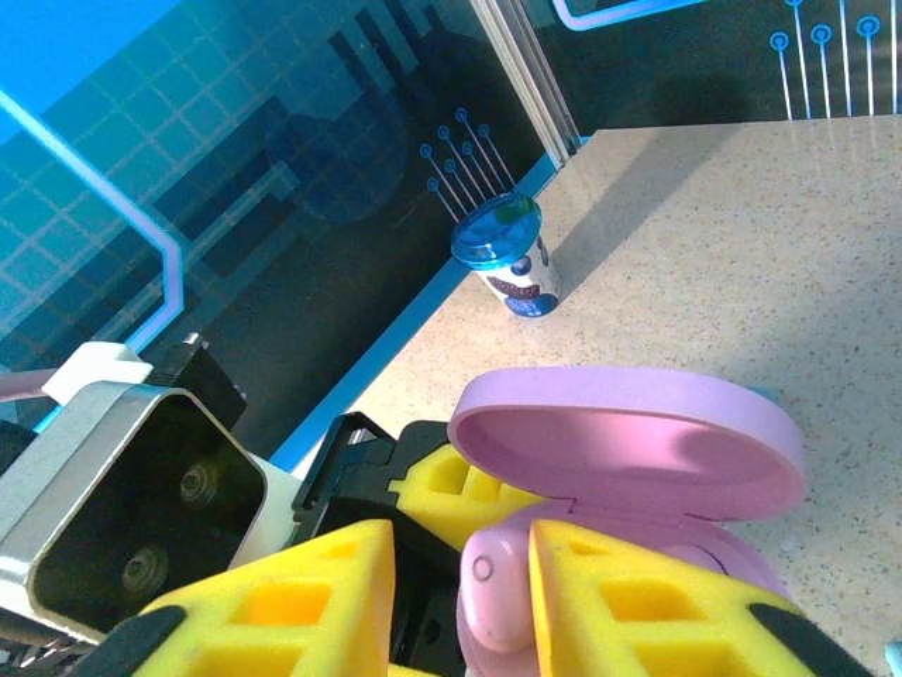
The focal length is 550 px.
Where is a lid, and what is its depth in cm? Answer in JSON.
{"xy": [656, 440], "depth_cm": 9.8}
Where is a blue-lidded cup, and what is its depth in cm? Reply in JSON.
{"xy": [496, 240], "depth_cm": 52.5}
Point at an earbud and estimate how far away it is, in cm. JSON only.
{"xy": [496, 600], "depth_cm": 9.9}
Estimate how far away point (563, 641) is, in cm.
6.8
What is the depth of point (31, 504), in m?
0.089
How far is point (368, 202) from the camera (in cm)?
68.9
